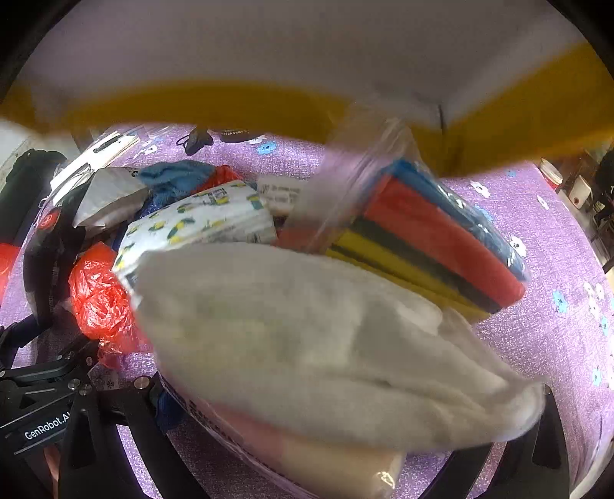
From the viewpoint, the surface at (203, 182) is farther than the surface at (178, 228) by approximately 1.6 inches.
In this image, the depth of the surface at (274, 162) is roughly 7.7 inches.
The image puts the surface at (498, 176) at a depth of 7.3 inches.
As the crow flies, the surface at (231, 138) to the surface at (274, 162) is 2.9 inches.
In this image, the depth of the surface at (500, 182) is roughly 7.1 inches.
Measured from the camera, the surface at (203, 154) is 8.3 inches away.
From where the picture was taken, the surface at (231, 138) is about 8.6 inches away.
